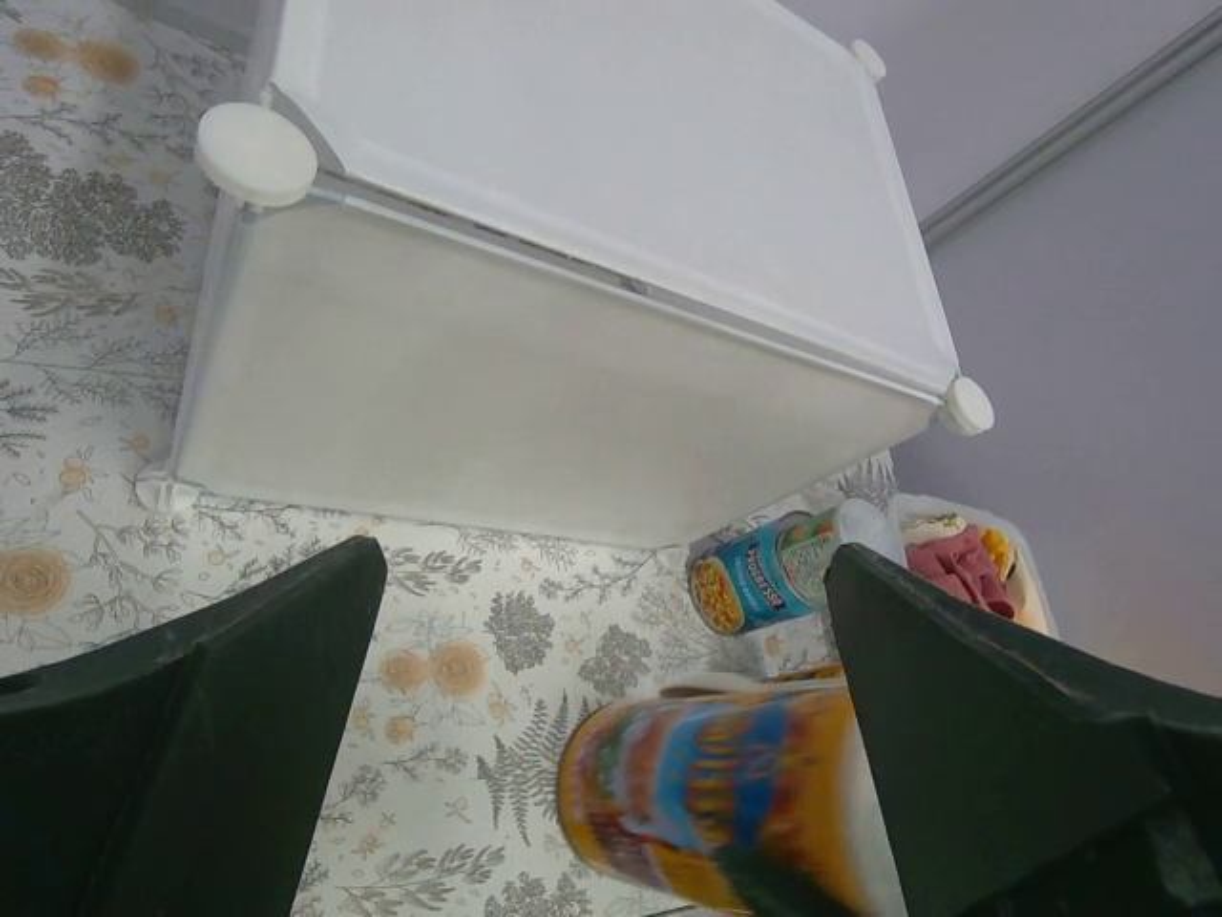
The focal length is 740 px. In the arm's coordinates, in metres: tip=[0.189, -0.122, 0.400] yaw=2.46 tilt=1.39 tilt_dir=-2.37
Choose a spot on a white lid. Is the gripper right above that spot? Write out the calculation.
White lid: at (694, 148)
Spot straight below the gripper: (240, 748)
Offset right in the image: about 0.107 m
Offset up in the image: about 0.272 m
Image right, in the arm's axes = (cos(yaw), sin(yaw)) = (cos(2.46), sin(2.46)) = (-0.777, 0.630)
Image up, in the arm's axes = (-sin(yaw), cos(yaw)) = (-0.630, -0.777)
Move = offset right * image right + offset up * image up = 0.107 * (-0.777, 0.630) + 0.272 * (-0.630, -0.777) = (-0.254, -0.144) m
Target = tip + move = (0.189, -0.122) + (-0.254, -0.144) = (-0.065, -0.266) m
Length of the move = sqrt((-0.254)^2 + (-0.144)^2) = 0.292 m
Lined up (within 0.02 m)? 0.292 >= 0.02, so no
